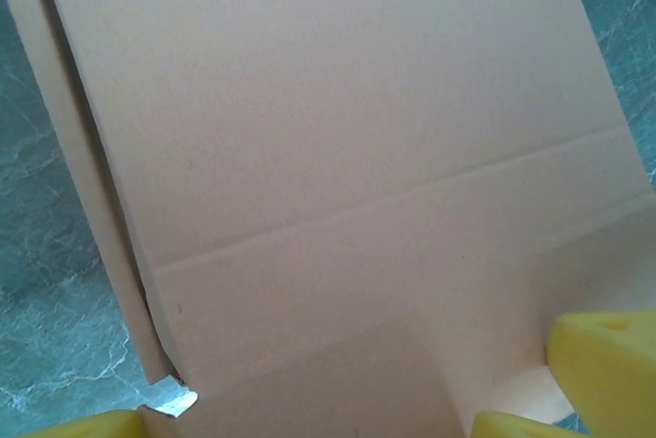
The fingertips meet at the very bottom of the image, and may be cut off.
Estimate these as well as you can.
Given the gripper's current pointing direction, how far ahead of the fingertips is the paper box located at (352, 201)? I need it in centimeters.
2.2
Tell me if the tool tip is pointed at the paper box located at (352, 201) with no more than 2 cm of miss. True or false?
False.
